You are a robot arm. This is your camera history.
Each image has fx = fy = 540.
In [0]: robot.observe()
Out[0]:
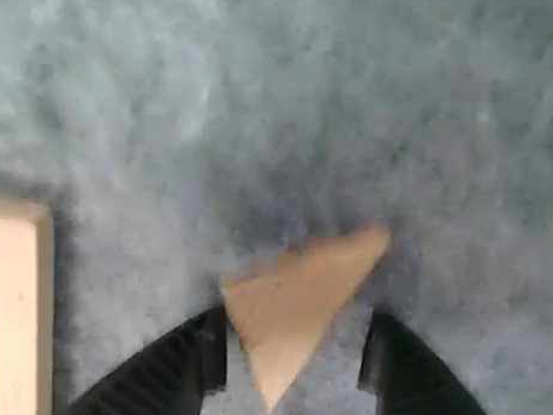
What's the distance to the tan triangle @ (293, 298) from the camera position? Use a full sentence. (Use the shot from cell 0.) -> By my estimate, the tan triangle @ (293, 298) is 11.1 cm from the camera.
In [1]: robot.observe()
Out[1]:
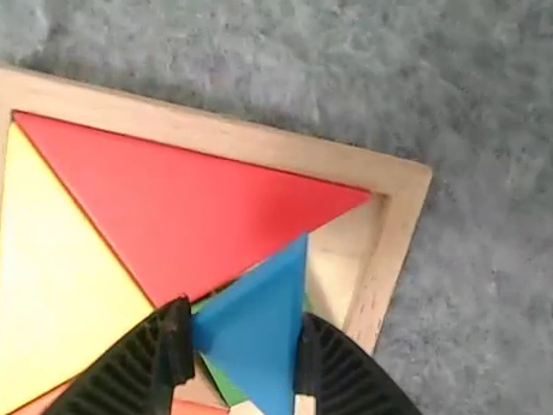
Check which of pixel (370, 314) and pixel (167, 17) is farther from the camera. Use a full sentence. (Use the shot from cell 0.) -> Comparing pixel (167, 17) and pixel (370, 314), the more distant object is pixel (370, 314).
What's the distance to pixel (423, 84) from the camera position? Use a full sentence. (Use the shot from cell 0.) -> From the lens, pixel (423, 84) is about 10.1 cm away.
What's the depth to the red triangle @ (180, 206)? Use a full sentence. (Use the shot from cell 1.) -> Relative to the camera, the red triangle @ (180, 206) sits at a depth of 15.5 cm.
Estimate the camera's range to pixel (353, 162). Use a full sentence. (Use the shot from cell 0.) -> From where the picture was taken, pixel (353, 162) is about 10.7 cm away.
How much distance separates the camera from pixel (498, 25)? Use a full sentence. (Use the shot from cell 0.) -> The distance between the camera and pixel (498, 25) comes out to 9.8 cm.
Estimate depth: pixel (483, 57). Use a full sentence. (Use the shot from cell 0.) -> The distance between the lens and pixel (483, 57) is 10.0 cm.
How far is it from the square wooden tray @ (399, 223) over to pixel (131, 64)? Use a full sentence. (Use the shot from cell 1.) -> The Euclidean distance from the square wooden tray @ (399, 223) to pixel (131, 64) measures 8.8 cm.
